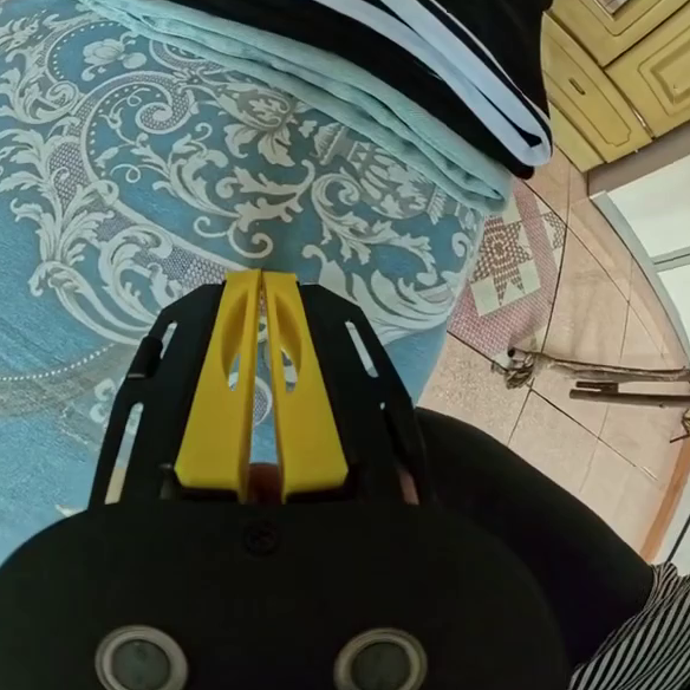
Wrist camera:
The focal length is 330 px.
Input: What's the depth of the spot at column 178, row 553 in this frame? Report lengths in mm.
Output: Approx. 46 mm.
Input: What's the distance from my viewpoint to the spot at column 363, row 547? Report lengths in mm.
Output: Approx. 55 mm.
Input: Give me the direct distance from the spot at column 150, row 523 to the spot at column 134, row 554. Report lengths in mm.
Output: Approx. 7 mm.
